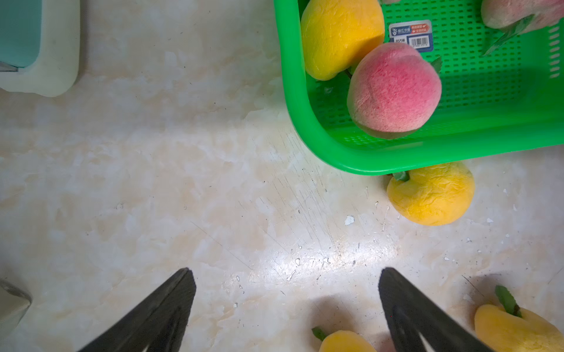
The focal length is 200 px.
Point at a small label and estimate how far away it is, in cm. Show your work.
Location: (414, 32)
Endpoints: (389, 39), (432, 35)
Apparent size = sqrt((432 - 389)**2 + (39 - 35)**2) = 43 px
Real size ~ 5.4 cm
Depth = focal length * real size / apparent size = 200 * 5.4 / 43 = 25.1 cm
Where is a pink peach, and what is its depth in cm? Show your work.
Location: (396, 88)
Endpoints: (360, 61), (423, 124)
Apparent size = sqrt((423 - 360)**2 + (124 - 61)**2) = 89 px
Real size ~ 6.8 cm
Depth = focal length * real size / apparent size = 200 * 6.8 / 89 = 15.3 cm
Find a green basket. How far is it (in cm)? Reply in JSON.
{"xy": [500, 110], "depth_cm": 25.1}
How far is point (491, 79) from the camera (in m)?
0.25
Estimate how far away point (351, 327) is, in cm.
25.6
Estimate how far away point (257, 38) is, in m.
0.22
